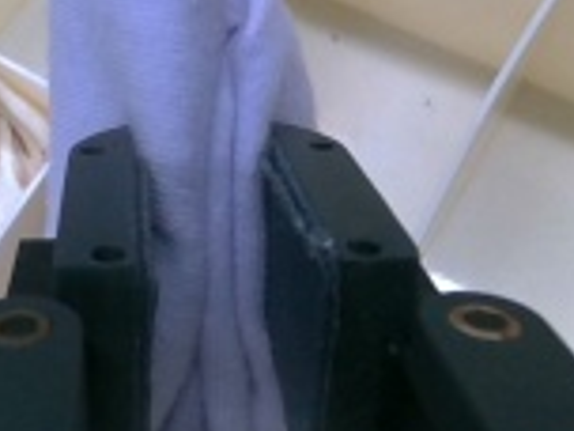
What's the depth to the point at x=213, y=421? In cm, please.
Roughly 10.0 cm from the viewpoint.
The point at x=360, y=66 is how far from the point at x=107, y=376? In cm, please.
12.7 cm or so.
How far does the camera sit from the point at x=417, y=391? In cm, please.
Around 7.4 cm.
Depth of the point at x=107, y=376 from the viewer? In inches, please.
That's 2.9 in.
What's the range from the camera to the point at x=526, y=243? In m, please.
Close to 0.175 m.
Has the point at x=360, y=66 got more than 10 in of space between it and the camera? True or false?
False
